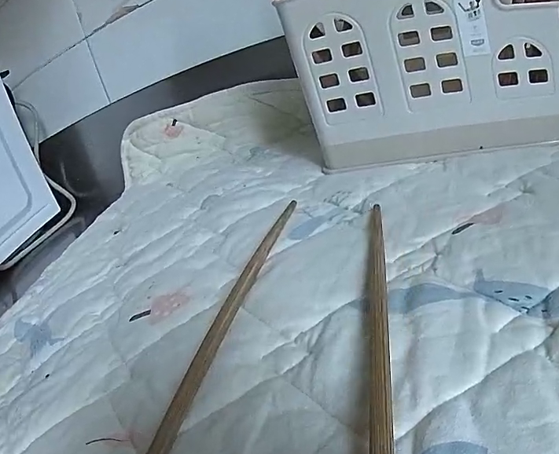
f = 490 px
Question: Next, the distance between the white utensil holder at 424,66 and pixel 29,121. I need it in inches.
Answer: About 24.5 inches

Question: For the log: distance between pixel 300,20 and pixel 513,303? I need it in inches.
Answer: About 9.8 inches

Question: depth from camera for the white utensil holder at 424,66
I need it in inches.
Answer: About 12.3 inches

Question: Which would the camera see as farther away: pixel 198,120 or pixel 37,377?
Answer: Pixel 198,120

